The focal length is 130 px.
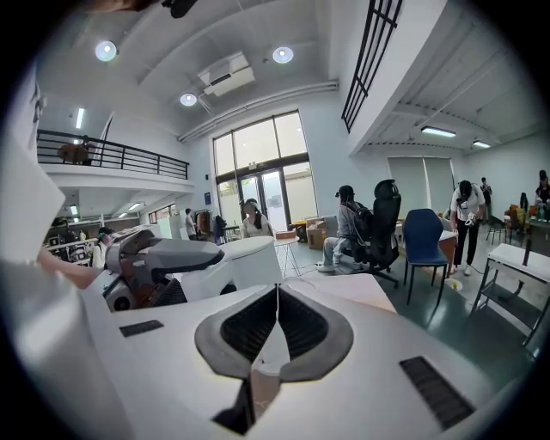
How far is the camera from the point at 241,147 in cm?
441.5

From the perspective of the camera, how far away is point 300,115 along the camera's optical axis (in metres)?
3.586

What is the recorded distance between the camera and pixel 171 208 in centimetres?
500.6

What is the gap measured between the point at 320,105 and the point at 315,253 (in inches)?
182.91

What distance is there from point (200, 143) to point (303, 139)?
13.497 feet

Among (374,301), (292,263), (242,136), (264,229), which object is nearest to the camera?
(374,301)

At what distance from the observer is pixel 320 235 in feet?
10.019

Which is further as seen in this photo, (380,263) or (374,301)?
(380,263)

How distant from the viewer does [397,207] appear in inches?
37.93

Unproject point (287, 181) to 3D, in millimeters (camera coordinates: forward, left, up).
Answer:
(4223, -351, 1291)

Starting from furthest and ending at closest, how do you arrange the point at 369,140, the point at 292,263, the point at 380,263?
the point at 369,140, the point at 292,263, the point at 380,263

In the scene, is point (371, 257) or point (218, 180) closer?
point (371, 257)

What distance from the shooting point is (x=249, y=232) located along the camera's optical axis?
1.876 m

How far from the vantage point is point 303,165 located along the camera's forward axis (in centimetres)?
403.9

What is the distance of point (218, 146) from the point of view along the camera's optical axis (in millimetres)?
4595

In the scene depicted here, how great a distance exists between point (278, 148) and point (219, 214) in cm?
324.5

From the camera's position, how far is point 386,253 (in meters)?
1.043

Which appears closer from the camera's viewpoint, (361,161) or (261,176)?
(361,161)

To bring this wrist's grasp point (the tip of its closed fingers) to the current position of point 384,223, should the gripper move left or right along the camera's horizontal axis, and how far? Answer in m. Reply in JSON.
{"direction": "right", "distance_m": 1.008}

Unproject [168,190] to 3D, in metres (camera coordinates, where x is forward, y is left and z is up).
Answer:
(3.659, 3.777, 1.040)

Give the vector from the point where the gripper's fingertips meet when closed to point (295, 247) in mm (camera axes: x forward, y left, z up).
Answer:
(3321, -498, -670)

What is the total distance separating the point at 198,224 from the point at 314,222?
412.1 cm

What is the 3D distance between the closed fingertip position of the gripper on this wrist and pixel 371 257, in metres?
1.481

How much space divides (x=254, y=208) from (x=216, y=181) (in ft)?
12.331

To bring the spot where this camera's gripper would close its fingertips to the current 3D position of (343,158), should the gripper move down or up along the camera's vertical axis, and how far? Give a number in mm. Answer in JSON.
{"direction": "up", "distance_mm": 1893}

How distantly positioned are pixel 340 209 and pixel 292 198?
299.3 cm

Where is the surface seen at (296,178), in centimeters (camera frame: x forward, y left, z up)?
(413.8, -65.9, 138.8)
